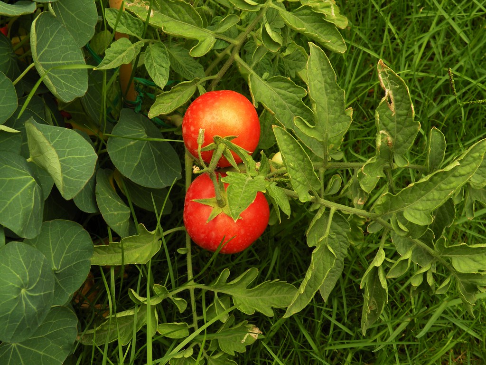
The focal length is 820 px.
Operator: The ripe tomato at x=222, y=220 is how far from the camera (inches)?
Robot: 24.8 in
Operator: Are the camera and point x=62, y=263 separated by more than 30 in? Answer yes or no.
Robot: No
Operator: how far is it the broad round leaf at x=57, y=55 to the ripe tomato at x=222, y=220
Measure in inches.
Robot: 7.1 in
